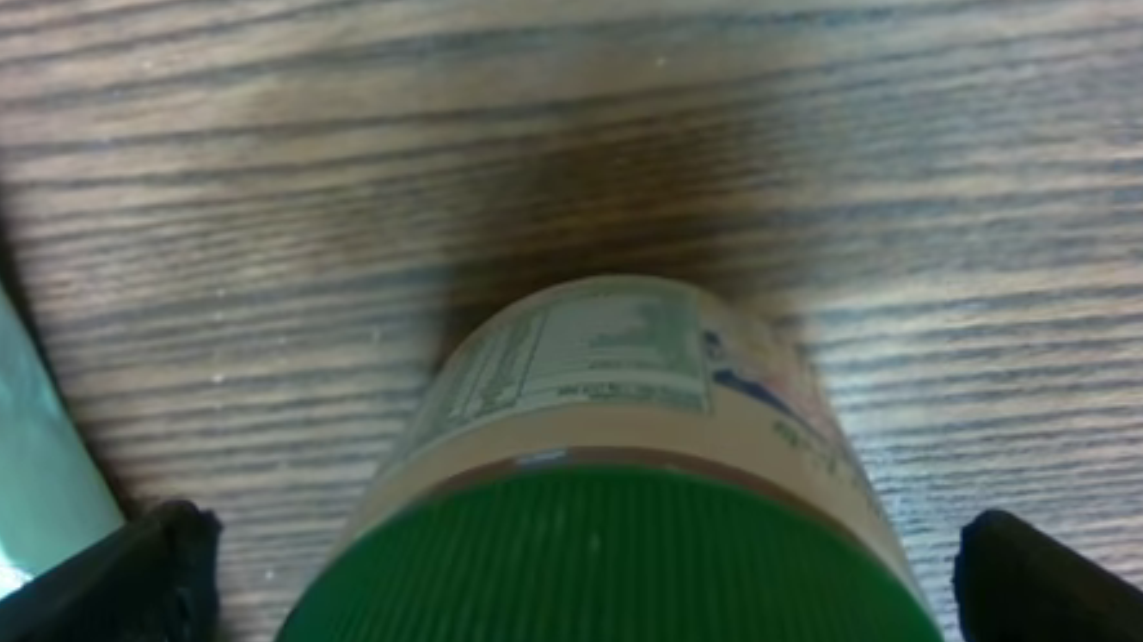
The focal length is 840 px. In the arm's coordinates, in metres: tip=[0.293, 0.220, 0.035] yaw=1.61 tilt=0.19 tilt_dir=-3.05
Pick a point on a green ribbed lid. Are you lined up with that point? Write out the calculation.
Green ribbed lid: pixel (589, 586)
Where the gripper would land: (610, 397)
Error right in the image ~ 0.000 m
Error up in the image ~ 0.018 m (measured parallel to the ground, though from here the point appears below the landing spot)
Image right, in the arm's axes = (cos(yaw), sin(yaw)) = (cos(1.61), sin(1.61)) = (-0.039, 0.999)
Image up, in the arm's axes = (-sin(yaw), cos(yaw)) = (-0.999, -0.039)
Move = error right * image right + error up * image up = 0.000 * (-0.039, 0.999) + 0.018 * (-0.999, -0.039) = (-0.018, -0.001) m
Target = tip + move = (0.293, 0.220) + (-0.018, -0.001) = (0.275, 0.219) m
Distance to move = sqrt((-0.018)**2 + (-0.001)**2) = 0.018 m
Lined up (within 0.02 m)? 0.018 < 0.02, so yes
